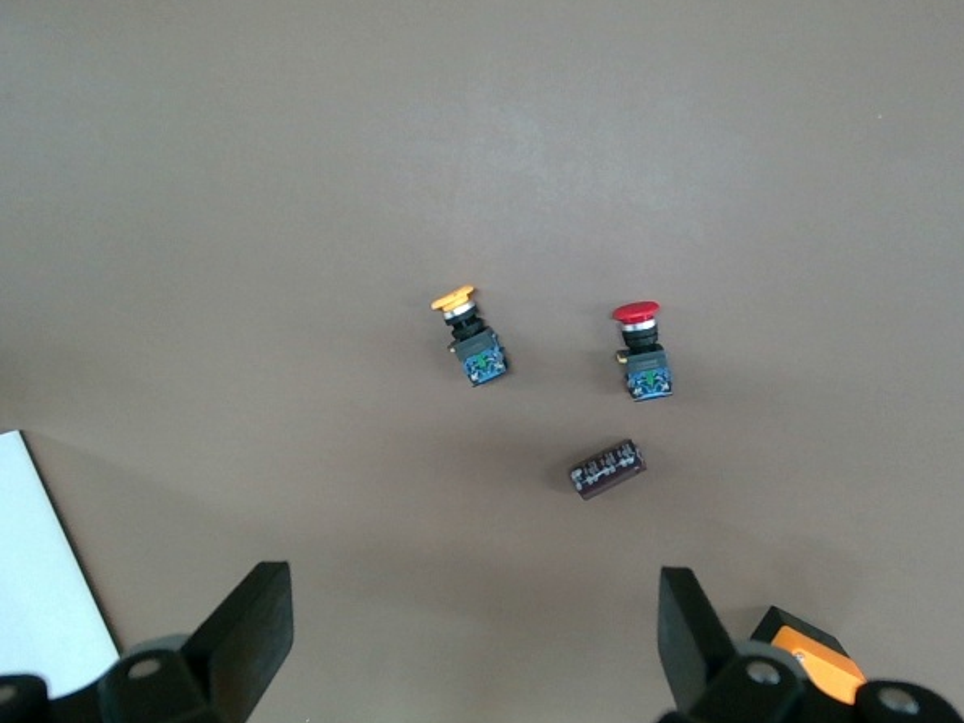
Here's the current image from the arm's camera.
Does the robot need to move its hand up or down, as its camera sees things, to point at the red-capped button?
A) up
B) down
=> A) up
By how much, and which way, is the red-capped button off to the side of the gripper?
A) left: 11.0 cm
B) right: 11.0 cm
=> B) right: 11.0 cm
